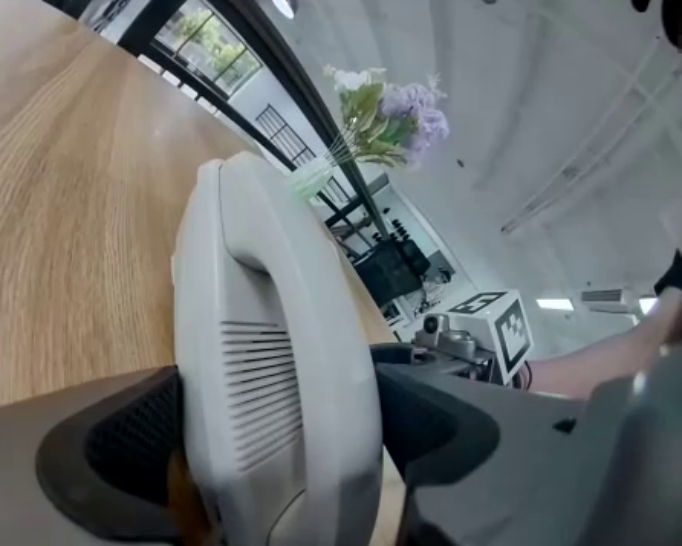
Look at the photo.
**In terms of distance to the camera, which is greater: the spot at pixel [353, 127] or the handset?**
The spot at pixel [353, 127].

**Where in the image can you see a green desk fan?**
Not found.

